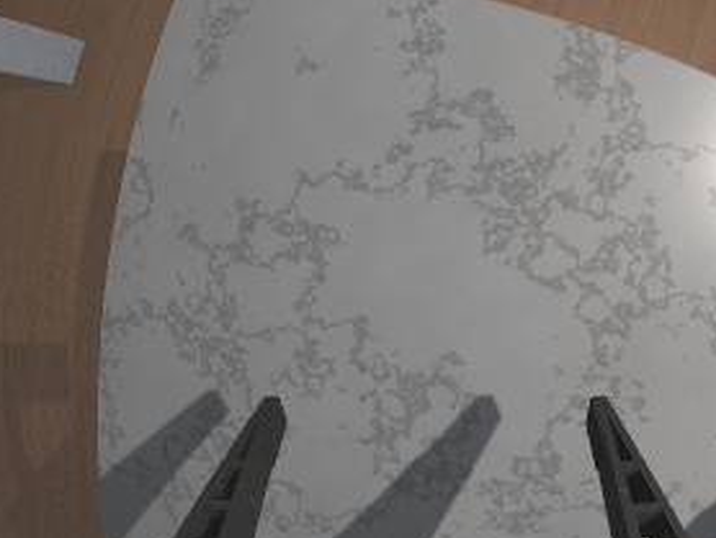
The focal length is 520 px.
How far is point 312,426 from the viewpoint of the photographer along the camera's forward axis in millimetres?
235

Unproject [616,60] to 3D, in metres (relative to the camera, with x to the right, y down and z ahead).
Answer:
(0.098, -0.086, 0.178)

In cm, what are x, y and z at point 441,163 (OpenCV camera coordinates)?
(3.2, -4.3, 20.5)

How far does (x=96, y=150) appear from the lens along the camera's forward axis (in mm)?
1118

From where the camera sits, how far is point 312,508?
0.241 m

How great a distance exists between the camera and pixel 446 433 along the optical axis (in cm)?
21.5

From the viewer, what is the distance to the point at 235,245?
238 mm

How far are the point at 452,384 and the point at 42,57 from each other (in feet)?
4.108

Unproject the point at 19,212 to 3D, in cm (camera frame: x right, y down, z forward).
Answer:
(-93.9, -17.5, 123.6)

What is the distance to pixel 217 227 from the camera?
0.240 meters

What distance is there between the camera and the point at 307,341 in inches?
9.09

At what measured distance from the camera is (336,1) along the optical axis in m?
0.213

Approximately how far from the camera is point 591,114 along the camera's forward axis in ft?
0.602
